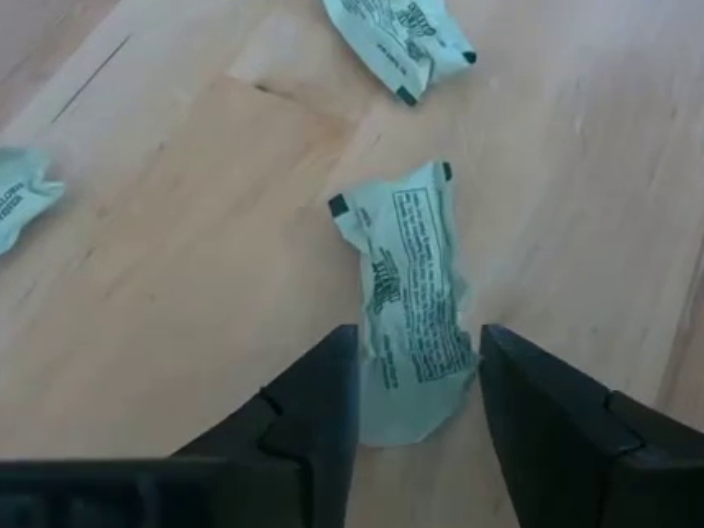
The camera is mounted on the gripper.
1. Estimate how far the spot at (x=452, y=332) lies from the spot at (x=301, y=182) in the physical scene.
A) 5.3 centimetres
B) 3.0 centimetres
A
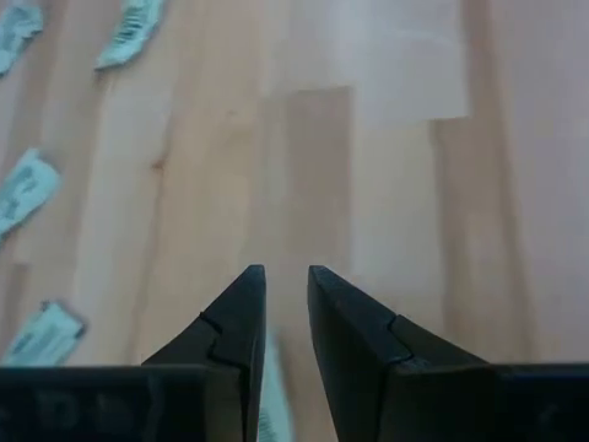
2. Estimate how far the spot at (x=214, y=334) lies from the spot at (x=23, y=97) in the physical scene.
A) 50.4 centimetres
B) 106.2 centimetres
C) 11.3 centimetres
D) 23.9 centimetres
D
